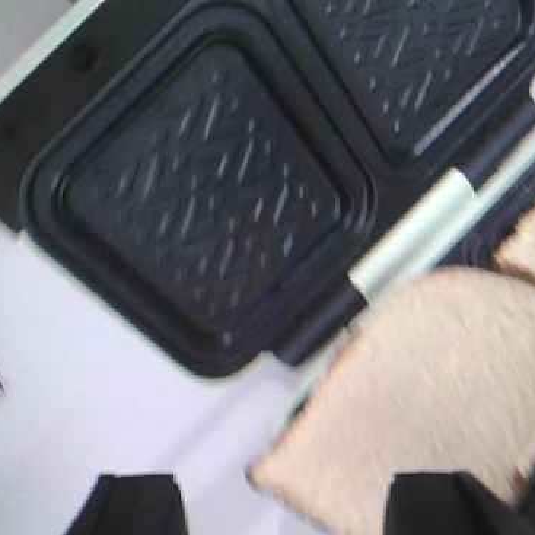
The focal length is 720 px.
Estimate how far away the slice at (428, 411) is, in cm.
31.5
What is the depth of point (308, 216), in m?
0.33
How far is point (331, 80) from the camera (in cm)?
30.8
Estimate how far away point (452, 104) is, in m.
0.35
